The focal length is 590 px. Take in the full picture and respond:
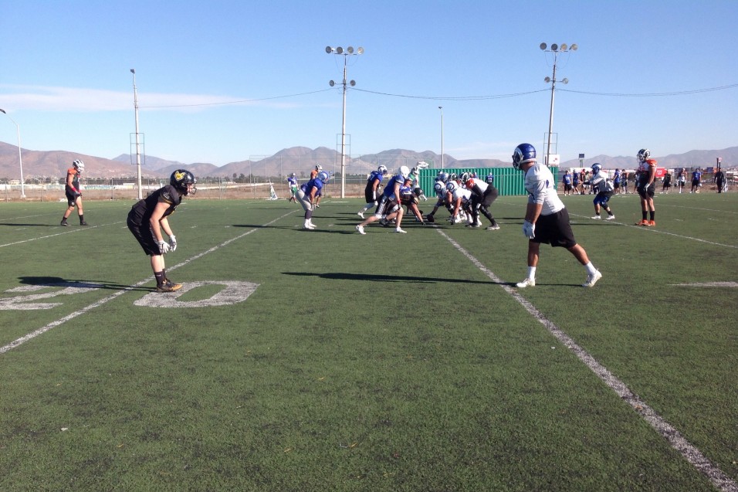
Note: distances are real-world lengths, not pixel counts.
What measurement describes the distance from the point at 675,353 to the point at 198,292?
18.4ft

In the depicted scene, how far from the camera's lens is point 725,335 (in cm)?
542

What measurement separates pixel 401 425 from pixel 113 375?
2374mm

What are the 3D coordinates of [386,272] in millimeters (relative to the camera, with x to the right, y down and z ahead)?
(273, 413, 9219)

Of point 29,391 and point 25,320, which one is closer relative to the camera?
point 29,391

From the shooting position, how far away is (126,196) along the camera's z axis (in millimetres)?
47188

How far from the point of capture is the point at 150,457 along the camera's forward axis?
325cm

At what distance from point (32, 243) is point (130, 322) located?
29.5 feet

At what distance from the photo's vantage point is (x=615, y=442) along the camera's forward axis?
336cm

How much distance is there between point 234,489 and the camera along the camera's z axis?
115 inches

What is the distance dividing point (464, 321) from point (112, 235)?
39.6ft

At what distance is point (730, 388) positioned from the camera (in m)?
4.11

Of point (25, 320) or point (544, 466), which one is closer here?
point (544, 466)

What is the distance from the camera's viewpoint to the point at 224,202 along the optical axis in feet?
116

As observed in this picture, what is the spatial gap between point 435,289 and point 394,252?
147 inches

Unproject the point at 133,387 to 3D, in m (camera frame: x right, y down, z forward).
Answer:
(-1.72, 1.04, 4.29)

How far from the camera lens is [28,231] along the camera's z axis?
54.0 feet

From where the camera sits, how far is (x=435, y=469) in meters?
3.08

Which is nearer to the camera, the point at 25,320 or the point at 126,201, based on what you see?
the point at 25,320

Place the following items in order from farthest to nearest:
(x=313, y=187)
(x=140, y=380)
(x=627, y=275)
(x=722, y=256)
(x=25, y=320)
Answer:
(x=313, y=187) > (x=722, y=256) > (x=627, y=275) > (x=25, y=320) > (x=140, y=380)

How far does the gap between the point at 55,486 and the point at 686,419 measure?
361 cm

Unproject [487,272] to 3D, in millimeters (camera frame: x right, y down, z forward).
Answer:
(1844, 409, 9117)

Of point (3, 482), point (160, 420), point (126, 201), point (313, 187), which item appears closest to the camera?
point (3, 482)
